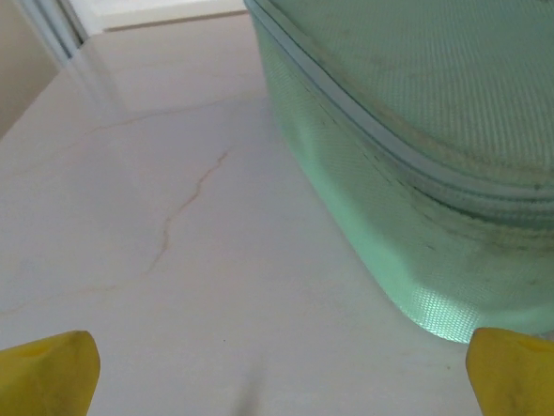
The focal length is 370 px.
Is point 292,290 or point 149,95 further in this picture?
point 149,95

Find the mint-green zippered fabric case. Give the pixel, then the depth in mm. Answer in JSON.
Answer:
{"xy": [424, 128], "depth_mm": 101}

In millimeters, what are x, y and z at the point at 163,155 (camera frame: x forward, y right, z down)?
(260, -80, -37)

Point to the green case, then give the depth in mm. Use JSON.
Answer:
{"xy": [424, 156], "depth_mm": 96}

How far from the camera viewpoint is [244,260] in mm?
191

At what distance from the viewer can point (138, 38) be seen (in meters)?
0.401

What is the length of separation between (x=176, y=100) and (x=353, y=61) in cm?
21.3

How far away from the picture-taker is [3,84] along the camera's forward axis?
37.1 centimetres

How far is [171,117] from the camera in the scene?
11.39 inches

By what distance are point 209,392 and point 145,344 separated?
4.1cm

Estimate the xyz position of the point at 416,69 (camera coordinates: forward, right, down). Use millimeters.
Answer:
(119, 45, -45)

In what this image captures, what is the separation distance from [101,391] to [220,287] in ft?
0.221

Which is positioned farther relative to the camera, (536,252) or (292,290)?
(292,290)

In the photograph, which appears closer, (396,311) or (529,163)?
(529,163)

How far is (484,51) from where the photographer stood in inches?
4.76

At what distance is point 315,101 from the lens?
0.142 m

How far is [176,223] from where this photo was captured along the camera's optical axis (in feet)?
0.710

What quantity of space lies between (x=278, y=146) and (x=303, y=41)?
0.107 meters

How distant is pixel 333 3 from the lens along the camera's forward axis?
0.157 m
